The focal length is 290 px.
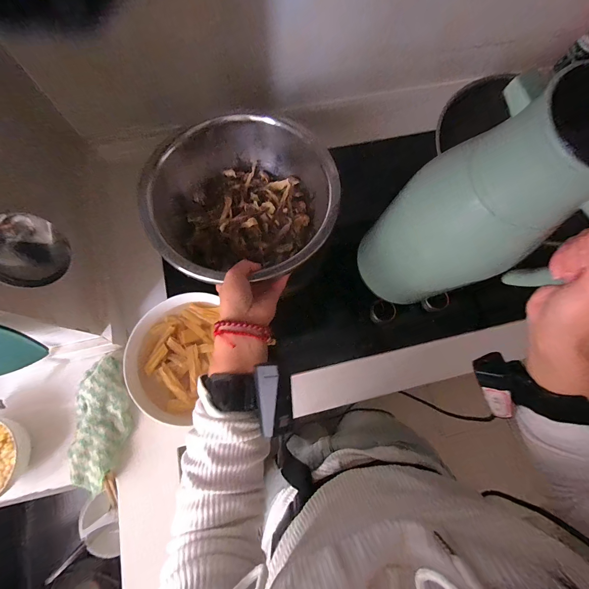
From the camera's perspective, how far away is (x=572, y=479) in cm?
27.9

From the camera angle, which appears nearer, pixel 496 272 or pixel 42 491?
pixel 496 272

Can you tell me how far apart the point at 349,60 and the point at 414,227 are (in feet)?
1.572

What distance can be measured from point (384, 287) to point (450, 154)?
0.709 feet

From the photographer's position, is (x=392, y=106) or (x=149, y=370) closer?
(x=149, y=370)

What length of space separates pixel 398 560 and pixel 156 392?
38.1 centimetres

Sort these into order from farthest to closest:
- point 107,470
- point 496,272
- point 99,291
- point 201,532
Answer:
point 99,291 → point 107,470 → point 496,272 → point 201,532

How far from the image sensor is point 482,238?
29.1 centimetres

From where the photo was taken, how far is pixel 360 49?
0.595m

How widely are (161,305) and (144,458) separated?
255 mm

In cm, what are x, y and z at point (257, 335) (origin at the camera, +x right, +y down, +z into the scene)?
(-4.0, 4.4, 31.8)

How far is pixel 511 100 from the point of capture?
205mm

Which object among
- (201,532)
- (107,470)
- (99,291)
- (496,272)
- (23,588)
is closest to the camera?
(201,532)

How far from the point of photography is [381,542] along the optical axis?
0.208m

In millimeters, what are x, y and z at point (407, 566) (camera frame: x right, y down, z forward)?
(74, 177, 191)

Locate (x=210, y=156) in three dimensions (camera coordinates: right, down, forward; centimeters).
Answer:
(-13.9, -22.9, 48.9)

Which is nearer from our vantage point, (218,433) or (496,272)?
(218,433)

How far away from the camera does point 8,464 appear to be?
17.56 inches

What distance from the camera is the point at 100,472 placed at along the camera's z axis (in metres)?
0.446

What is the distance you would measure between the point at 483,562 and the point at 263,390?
19.4 centimetres

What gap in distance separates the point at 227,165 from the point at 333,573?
0.531m

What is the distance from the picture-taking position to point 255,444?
29.7 cm

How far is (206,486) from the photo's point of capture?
263 millimetres
